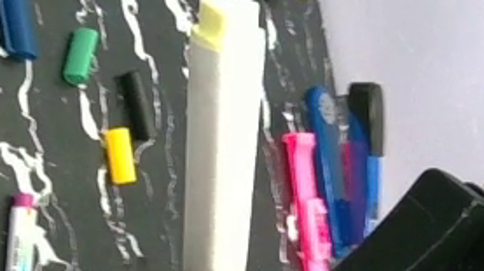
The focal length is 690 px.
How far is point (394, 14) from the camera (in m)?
0.67
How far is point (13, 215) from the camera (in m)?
0.32
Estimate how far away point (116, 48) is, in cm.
40.5
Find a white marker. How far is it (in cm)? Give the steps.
Pixel: (222, 215)
Opposite edges: (184, 219), (250, 221)
Size in pixels = sqrt((250 - 184)^2 + (221 - 219)^2) = 66 px
Physical size: about 1.3 cm
Distance = focal length * physical size / size in pixels = 690 * 1.3 / 66 = 13.6 cm
